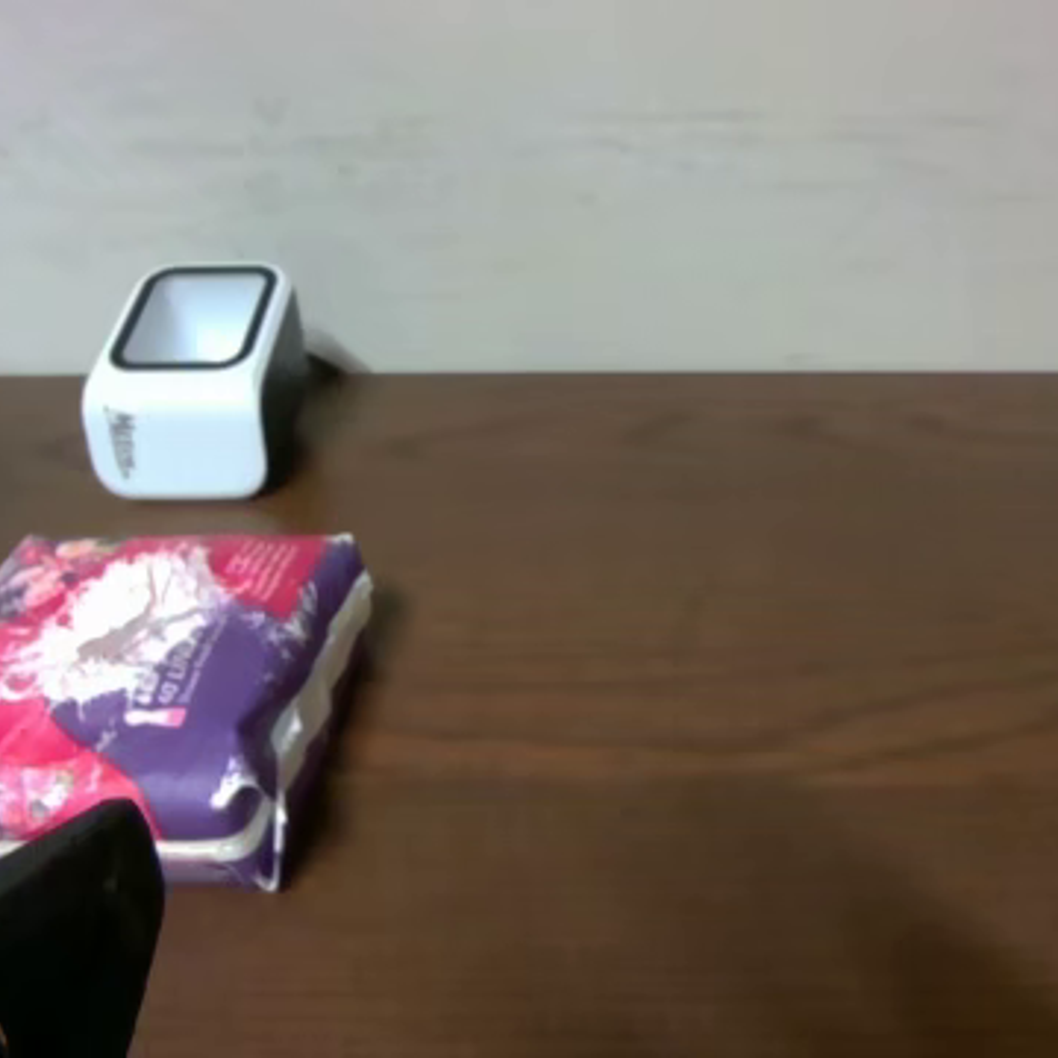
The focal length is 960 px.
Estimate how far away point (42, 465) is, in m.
0.51
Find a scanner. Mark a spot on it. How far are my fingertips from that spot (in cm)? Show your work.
Where the fingertips would meet: pixel (609, 875), depth ≈ 9.5 cm
Scanner: pixel (198, 374), depth ≈ 45.0 cm
Forward = object depth - fingertip depth = 45.0 - 9.5 = 35.5 cm
Right of the fingertips ≈ -19.6 cm
Down from the fingertips ≈ -10.6 cm
Total distance = sqrt(forward^2 + right^2 + down^2) = sqrt(35.5^2 + (-19.6)^2 + (-10.6)^2) = 41.9 cm
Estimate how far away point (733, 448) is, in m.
0.52
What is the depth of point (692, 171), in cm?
53.7
